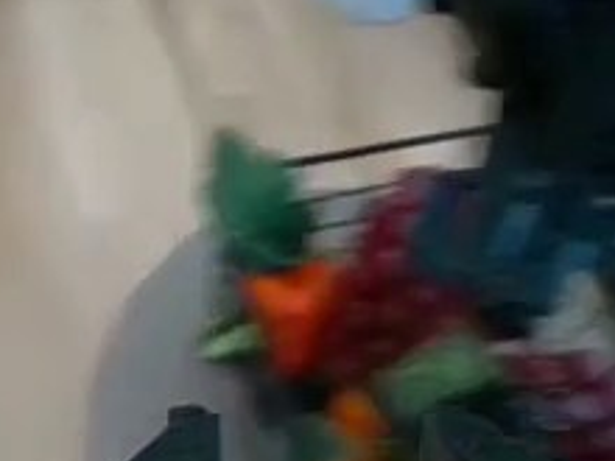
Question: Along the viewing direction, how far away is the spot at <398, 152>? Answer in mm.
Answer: approx. 666 mm

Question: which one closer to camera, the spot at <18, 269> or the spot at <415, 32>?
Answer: the spot at <18, 269>

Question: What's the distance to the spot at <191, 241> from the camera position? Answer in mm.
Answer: approx. 574 mm

